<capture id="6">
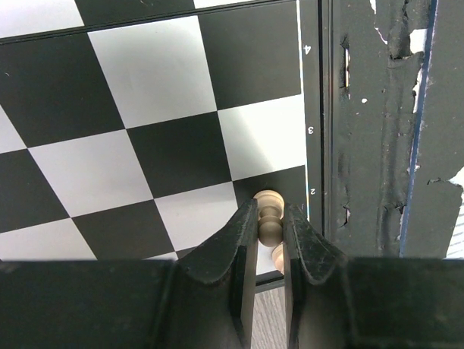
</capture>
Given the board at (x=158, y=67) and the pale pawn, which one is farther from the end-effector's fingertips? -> the board
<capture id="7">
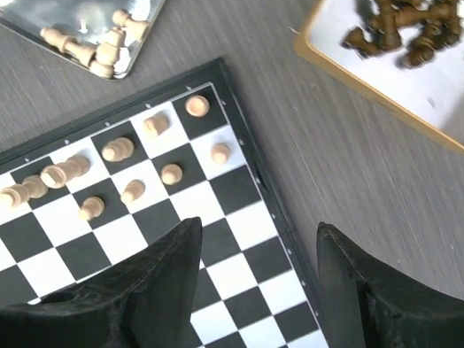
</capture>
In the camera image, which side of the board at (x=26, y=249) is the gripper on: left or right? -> right
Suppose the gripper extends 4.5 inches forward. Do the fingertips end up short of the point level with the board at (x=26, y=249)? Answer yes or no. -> no
